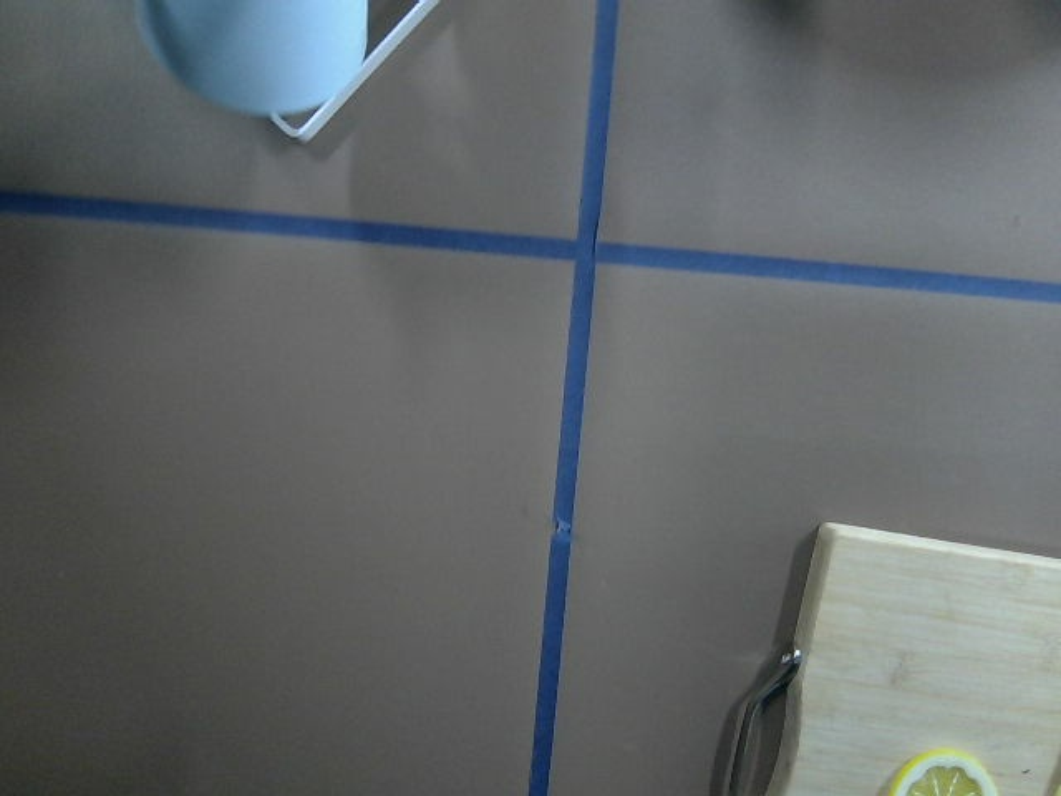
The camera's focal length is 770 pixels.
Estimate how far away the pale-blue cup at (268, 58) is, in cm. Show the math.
True size: about 6.5 cm
Edges: (161, 58), (363, 58)
Apparent size = 363 - 161 = 202 px
Depth = focal length * true size / apparent size = 770 * 6.5 / 202 = 24.8 cm
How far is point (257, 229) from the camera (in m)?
0.359
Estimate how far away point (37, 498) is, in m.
0.369
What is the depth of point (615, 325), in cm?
37.0
